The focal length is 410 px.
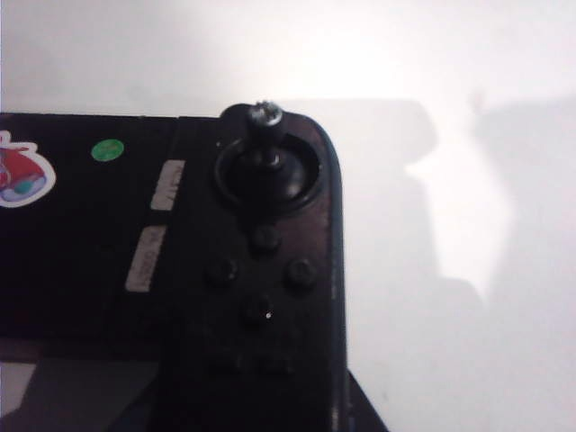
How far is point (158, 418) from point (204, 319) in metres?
0.019

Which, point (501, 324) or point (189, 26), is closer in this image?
point (501, 324)

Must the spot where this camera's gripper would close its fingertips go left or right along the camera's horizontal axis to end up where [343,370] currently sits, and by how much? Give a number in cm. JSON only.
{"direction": "right", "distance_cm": 1.8}

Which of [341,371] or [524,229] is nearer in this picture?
[341,371]

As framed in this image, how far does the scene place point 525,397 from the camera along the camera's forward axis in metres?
0.121

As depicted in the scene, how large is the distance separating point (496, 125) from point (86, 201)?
0.526ft

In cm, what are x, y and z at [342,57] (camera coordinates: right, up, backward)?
(2.4, 7.6, -19.7)

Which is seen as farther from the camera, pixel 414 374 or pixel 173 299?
pixel 414 374

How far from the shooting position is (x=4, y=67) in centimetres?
19.1

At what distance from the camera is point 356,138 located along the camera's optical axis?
17.1 cm

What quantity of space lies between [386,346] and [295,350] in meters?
0.061

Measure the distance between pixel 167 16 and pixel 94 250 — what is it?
153 mm

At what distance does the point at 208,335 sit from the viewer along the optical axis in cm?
8.0

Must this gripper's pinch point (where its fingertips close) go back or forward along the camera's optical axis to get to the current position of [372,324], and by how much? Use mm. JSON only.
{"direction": "forward", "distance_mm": 36}

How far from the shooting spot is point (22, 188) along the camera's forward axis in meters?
0.120

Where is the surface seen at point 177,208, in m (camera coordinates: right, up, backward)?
(-0.029, 0.002, -0.101)

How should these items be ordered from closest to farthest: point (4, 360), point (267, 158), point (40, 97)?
1. point (267, 158)
2. point (4, 360)
3. point (40, 97)

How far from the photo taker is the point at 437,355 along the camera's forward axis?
0.416 ft

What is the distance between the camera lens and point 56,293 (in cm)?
10.0

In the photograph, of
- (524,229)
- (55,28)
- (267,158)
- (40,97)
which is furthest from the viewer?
(55,28)

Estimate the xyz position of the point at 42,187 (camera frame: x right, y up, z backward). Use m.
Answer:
(-0.073, 0.008, -0.120)

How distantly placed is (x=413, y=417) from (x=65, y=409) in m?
0.100

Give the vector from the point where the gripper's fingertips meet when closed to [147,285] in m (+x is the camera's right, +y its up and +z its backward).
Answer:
(-0.026, 0.020, -0.003)

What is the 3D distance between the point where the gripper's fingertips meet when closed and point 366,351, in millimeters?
45

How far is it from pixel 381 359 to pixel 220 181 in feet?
0.242

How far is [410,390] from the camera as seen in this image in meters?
0.122

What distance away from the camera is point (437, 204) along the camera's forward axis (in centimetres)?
15.5
